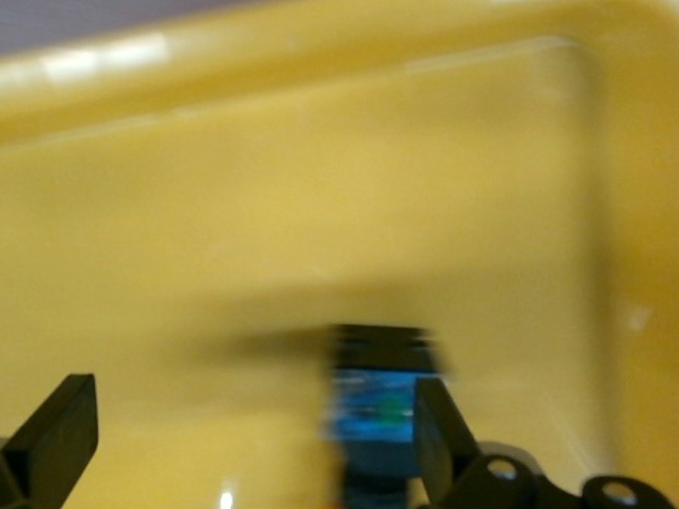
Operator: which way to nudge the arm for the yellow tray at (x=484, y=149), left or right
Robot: Horizontally, the yellow tray at (x=484, y=149) is offset from the gripper to the right.
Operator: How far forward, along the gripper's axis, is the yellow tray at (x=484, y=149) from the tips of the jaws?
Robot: Looking down the gripper's axis, the fingertips are behind the yellow tray at (x=484, y=149) by 23 mm.
